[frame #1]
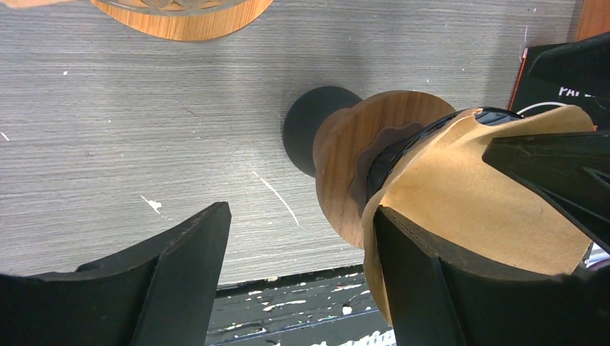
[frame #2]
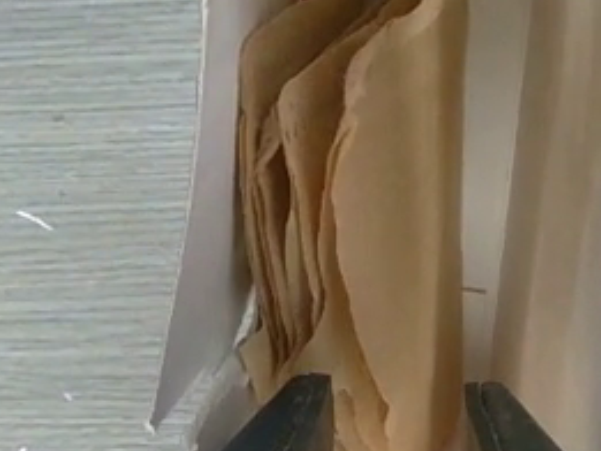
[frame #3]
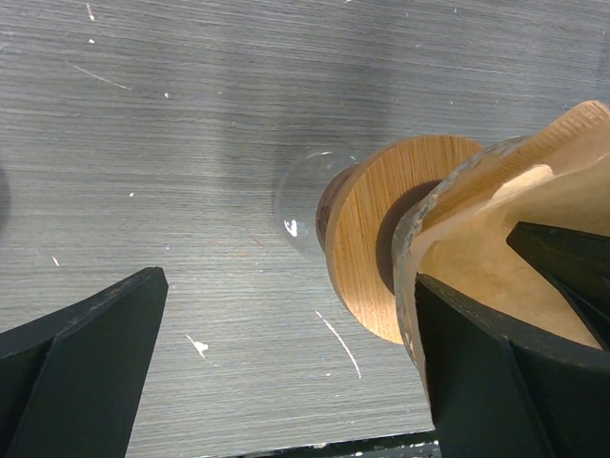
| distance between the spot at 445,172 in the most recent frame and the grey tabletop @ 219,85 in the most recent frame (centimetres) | 17.7 |
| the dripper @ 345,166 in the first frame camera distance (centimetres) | 17.1 |
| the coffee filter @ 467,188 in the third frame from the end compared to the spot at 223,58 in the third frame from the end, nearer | coffee filter @ 467,188 in the third frame from the end |
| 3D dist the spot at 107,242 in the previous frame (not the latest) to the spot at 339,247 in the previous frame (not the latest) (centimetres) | 14.6 |
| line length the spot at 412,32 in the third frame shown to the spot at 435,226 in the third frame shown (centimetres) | 25.1 |
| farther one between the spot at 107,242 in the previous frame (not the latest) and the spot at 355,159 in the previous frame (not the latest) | spot at 107,242 in the previous frame (not the latest) |
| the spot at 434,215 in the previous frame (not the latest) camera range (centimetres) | 14.2 |
